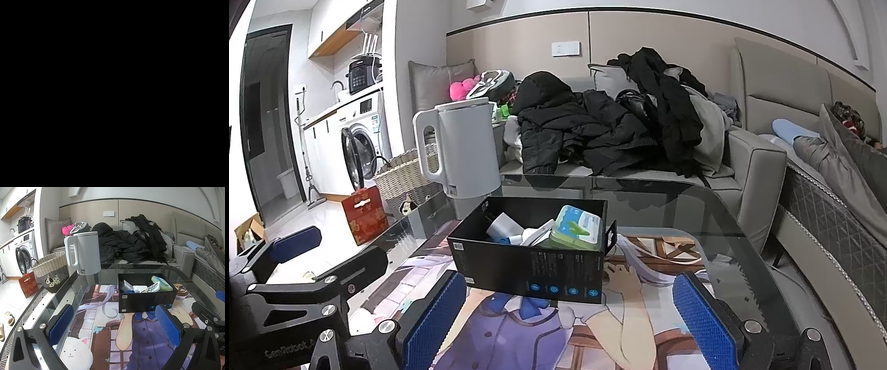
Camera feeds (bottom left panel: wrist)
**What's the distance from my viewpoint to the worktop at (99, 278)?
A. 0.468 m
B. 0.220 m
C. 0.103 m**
A

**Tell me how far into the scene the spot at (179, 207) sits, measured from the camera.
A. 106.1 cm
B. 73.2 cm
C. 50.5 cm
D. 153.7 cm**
A

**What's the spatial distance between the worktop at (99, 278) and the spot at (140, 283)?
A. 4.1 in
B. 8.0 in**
B

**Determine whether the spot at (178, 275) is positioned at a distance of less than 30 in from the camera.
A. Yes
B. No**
A

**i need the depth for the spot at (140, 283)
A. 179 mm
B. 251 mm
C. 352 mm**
C

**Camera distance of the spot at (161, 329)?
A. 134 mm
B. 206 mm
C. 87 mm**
B

